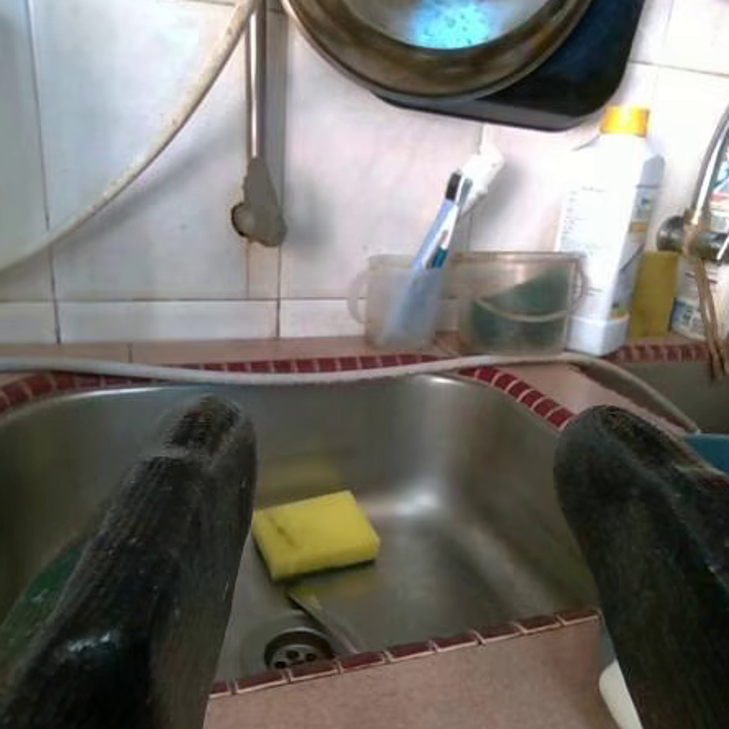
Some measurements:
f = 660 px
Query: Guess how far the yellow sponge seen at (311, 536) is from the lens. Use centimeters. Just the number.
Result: 55.0
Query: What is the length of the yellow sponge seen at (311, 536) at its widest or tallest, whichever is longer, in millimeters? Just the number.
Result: 96
